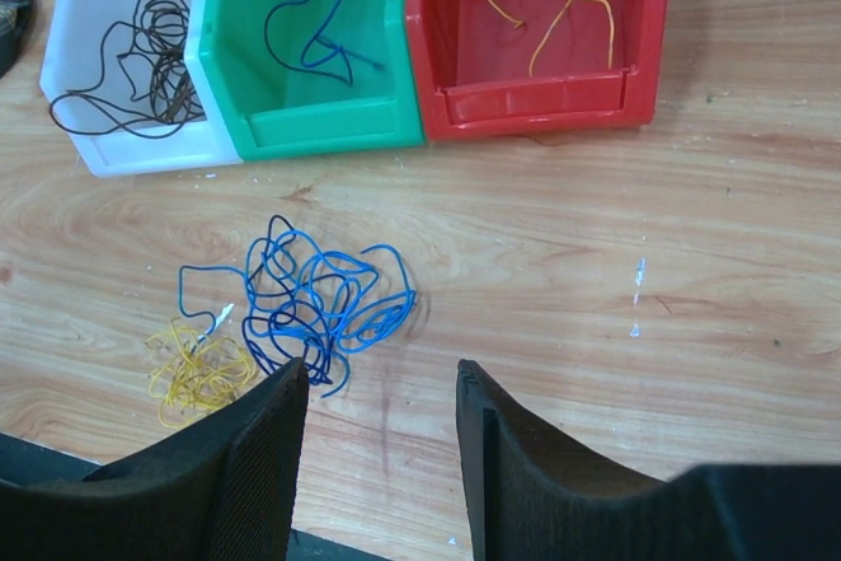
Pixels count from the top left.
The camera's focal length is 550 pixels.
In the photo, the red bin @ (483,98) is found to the right of the gripper.
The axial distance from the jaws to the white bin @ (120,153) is 0.230 metres.
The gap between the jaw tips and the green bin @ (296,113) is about 0.221 metres.
